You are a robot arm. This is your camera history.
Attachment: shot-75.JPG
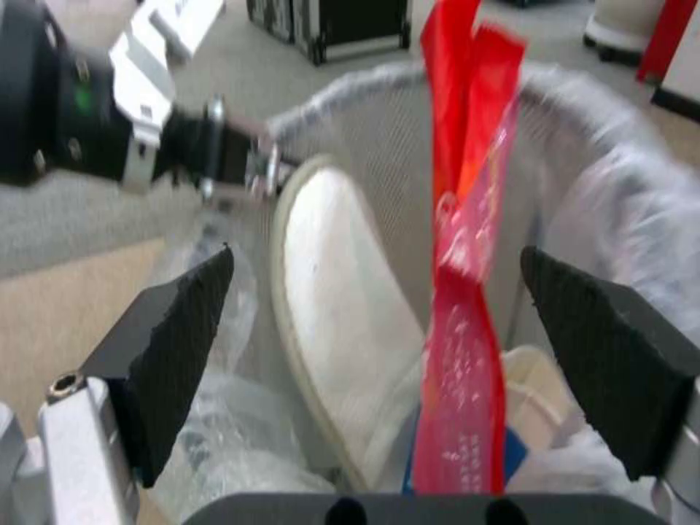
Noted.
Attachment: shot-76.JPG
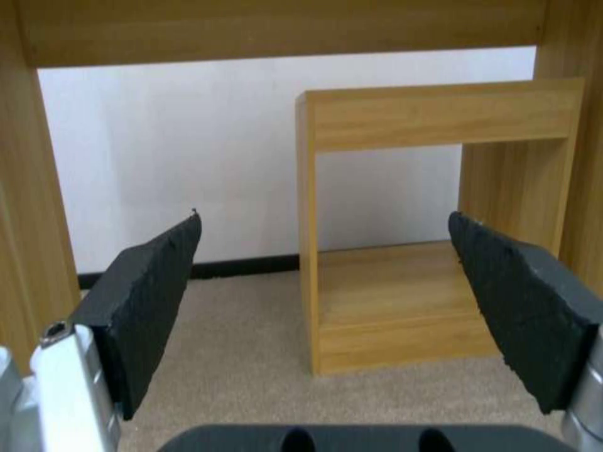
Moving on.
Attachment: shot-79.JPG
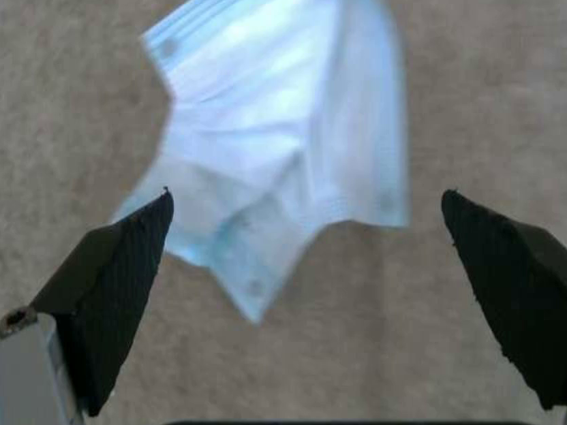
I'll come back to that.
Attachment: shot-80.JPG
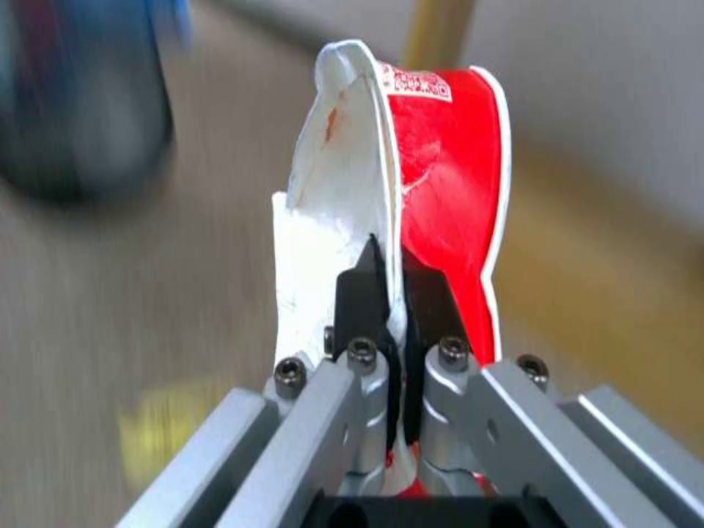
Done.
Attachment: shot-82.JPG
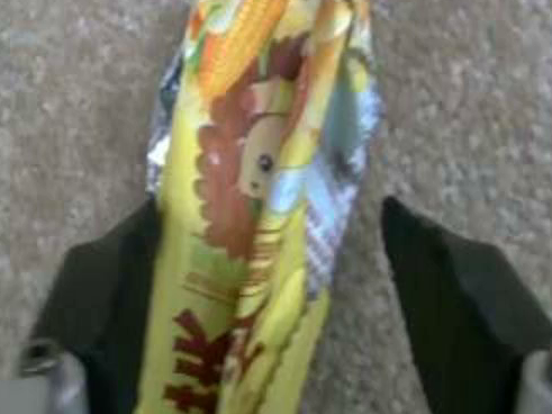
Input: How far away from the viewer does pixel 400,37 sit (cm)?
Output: 16.2 centimetres
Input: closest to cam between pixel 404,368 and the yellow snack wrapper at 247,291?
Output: The yellow snack wrapper at 247,291
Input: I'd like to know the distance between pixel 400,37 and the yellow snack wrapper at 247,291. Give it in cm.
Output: 7.4 centimetres
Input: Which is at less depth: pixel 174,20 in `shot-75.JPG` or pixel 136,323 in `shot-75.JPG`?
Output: Pixel 136,323 in `shot-75.JPG`
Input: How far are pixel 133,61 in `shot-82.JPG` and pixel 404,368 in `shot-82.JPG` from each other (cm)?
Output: 10.6 centimetres
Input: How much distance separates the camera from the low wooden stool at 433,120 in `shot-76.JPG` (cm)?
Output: 63.1 centimetres
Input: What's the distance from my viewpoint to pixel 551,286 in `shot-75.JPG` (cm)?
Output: 10.9 centimetres
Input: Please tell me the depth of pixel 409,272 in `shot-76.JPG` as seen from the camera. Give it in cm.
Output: 93.4 centimetres
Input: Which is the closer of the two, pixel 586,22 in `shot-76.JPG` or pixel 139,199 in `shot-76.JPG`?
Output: Pixel 586,22 in `shot-76.JPG`
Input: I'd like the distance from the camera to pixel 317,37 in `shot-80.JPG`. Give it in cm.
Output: 105.7 centimetres
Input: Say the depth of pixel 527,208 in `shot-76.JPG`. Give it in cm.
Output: 77.5 centimetres
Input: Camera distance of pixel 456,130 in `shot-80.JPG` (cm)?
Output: 16.2 centimetres
